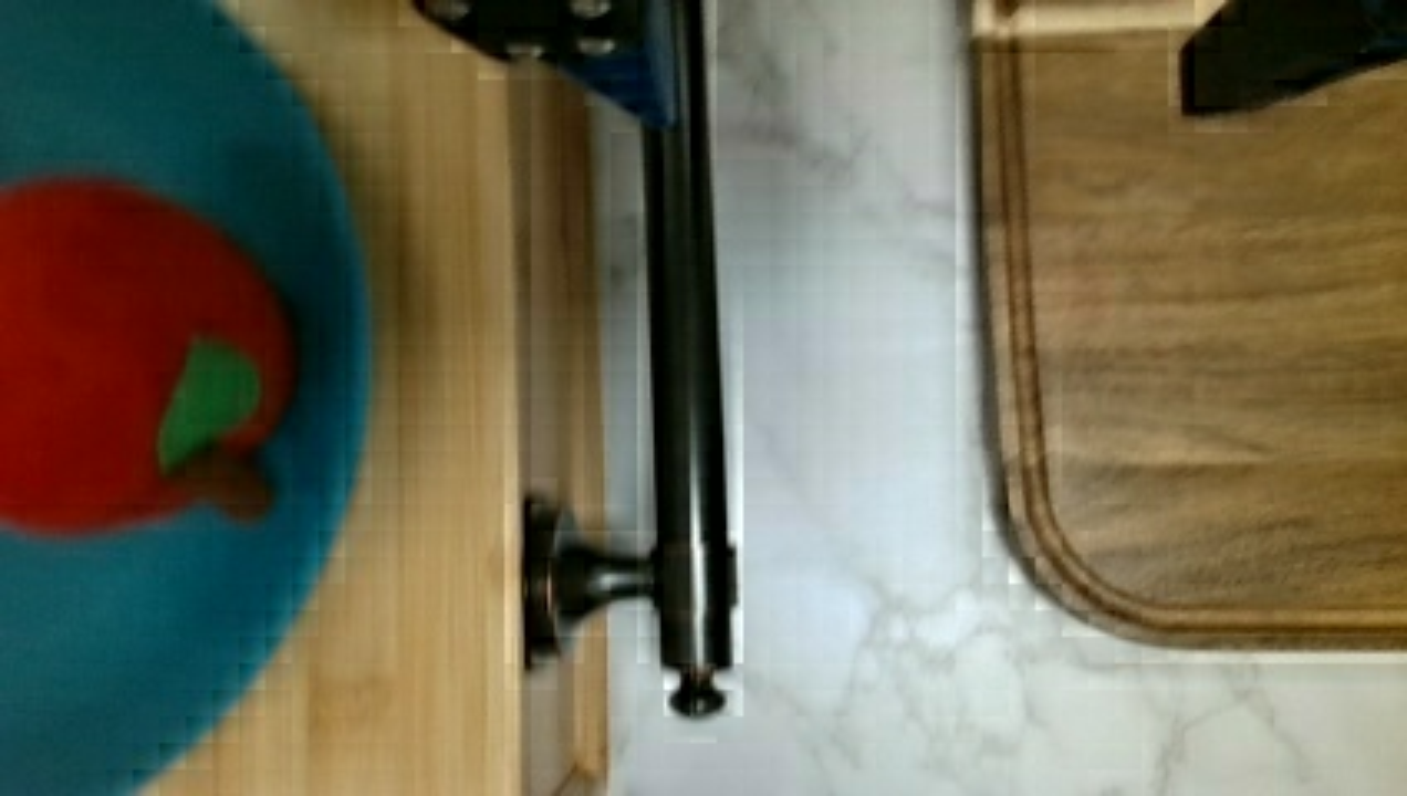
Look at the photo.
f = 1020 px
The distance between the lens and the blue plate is 247 millimetres.
